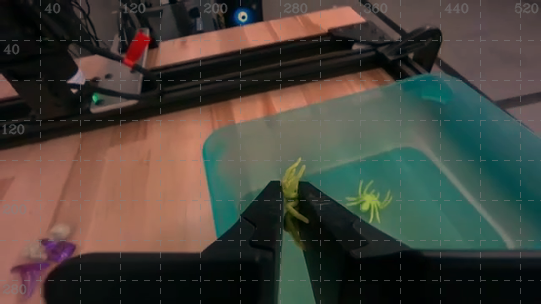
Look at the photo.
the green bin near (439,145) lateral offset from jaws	Right: 12.9 cm
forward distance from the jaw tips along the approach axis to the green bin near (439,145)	11.5 cm
